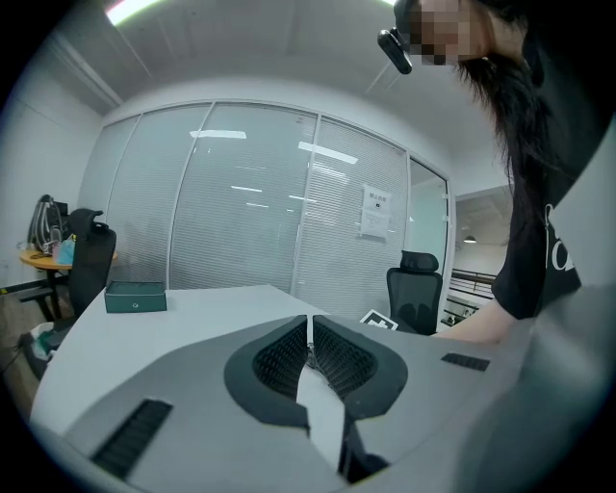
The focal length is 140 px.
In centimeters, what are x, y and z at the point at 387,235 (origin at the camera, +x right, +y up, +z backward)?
(74.3, 9.9, -128.0)

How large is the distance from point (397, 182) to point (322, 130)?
2.917 ft

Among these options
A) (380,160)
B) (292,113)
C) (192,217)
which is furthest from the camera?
(380,160)

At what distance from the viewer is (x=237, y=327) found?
432mm

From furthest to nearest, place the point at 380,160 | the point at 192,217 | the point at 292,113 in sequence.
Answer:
the point at 380,160
the point at 292,113
the point at 192,217

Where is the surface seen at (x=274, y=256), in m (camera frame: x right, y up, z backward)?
(-0.261, -0.082, -1.093)

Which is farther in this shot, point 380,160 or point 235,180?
point 380,160

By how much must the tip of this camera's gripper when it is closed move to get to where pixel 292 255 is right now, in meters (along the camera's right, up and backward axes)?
(-0.139, -0.023, -1.009)

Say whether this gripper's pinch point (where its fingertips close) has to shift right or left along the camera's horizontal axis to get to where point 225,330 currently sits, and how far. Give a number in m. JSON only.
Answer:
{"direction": "left", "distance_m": 0.281}

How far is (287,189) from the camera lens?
1.092 meters

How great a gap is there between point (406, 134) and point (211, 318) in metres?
2.407

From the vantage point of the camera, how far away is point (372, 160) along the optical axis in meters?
1.225

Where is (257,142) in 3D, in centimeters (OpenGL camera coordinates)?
(-42.7, 86.3, -102.0)

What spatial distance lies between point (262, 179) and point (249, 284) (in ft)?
2.699

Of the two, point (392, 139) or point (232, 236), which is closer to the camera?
point (232, 236)

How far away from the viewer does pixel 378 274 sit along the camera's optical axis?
1.277 meters

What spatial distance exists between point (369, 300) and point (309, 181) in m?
1.195

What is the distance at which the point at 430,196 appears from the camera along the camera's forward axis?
1.453 m

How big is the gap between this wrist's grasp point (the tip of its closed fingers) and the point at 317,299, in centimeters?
113.3

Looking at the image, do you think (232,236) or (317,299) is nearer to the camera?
(232,236)

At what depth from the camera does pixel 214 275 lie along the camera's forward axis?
1002 millimetres

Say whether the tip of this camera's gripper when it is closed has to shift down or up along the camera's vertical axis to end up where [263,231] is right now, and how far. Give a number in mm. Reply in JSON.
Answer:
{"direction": "up", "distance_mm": 162}

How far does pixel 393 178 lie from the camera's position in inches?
50.28

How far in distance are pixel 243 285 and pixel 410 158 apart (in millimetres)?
2180

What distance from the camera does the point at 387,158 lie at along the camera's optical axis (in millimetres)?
1261

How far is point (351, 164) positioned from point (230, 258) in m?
1.300

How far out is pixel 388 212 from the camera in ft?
4.165
